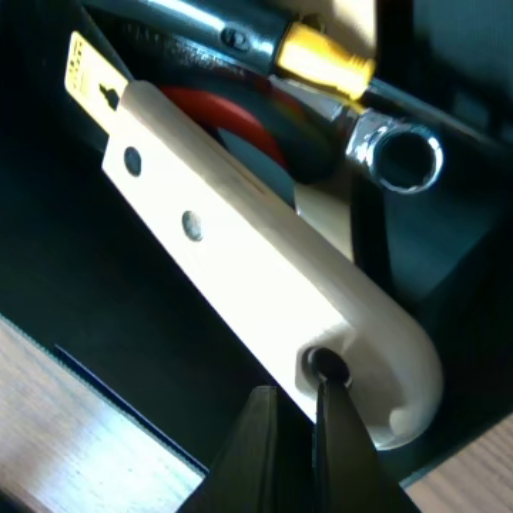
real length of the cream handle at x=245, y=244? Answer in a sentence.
Based on the photo, the length of the cream handle at x=245, y=244 is estimated at 9.8 cm.
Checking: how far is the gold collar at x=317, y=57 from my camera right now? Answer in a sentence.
The camera sees the gold collar at x=317, y=57 at a depth of 11.2 cm.
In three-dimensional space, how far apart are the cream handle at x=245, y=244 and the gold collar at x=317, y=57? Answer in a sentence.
Going straight from the cream handle at x=245, y=244 to the gold collar at x=317, y=57 covers 5.1 cm.
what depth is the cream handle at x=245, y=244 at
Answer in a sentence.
The camera sees the cream handle at x=245, y=244 at a depth of 9.6 cm.
